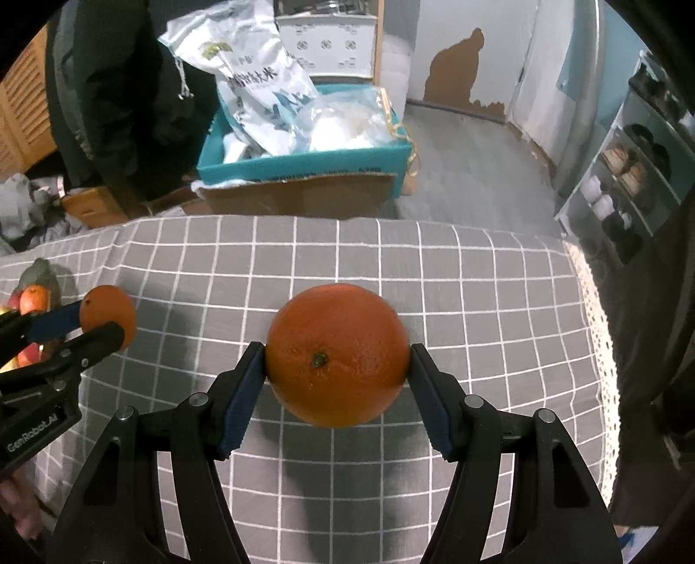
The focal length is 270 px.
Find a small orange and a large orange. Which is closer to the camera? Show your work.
Small orange: at (109, 300), depth ≈ 12.3 cm
Large orange: at (339, 347), depth ≈ 9.5 cm
Compare the depths: 9.5 < 12.3
Closer to the camera: large orange
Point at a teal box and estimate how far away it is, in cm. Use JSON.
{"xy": [389, 159], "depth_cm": 39.1}
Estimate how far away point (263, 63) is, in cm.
36.8
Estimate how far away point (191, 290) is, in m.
0.237
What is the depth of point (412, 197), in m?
0.835
